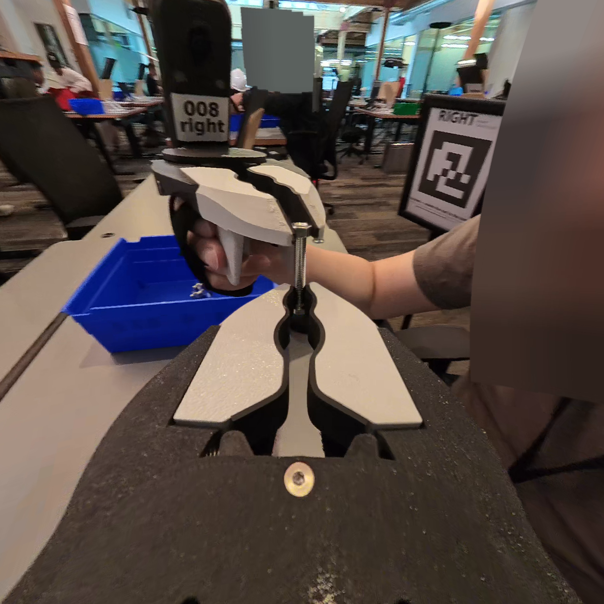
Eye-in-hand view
Checking the long silver bolt seen at <300, 258> against the surface at <35, 18>, the one with less depth is the long silver bolt seen at <300, 258>.
From the camera's viewpoint, the farther of the dark nut seen at <298, 311> and the surface at <382, 367> is the dark nut seen at <298, 311>.
As for the surface at <381, 408> and the grey desk seen at <49, 376>, the farther away is the grey desk seen at <49, 376>.
Looking through the camera, the surface at <75, 49> is about 419.2 centimeters away.
Going straight from the long silver bolt seen at <300, 258> to the grey desk seen at <49, 376> covers 46.1 centimeters.
In this photo, of the surface at <43, 155> and the surface at <542, 436>, the more distant one is the surface at <43, 155>.
The surface at <223, 182> has a depth from the camera of 12.9 centimeters.
